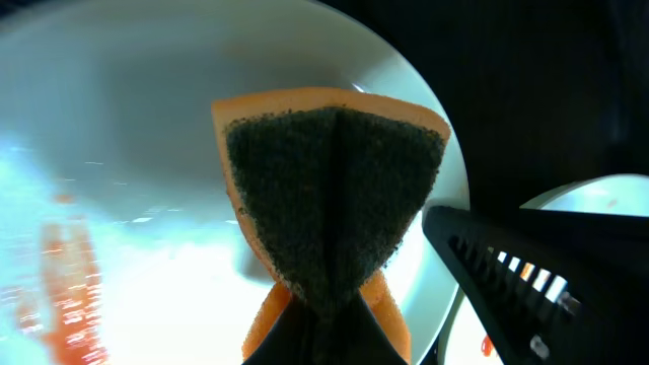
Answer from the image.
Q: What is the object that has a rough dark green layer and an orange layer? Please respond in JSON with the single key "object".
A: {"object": "sponge"}
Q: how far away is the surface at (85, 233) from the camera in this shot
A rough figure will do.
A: 11 centimetres.
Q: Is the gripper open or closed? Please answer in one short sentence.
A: The gripper is closed around an object.
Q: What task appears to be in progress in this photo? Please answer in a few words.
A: Cleaning a soiled plate
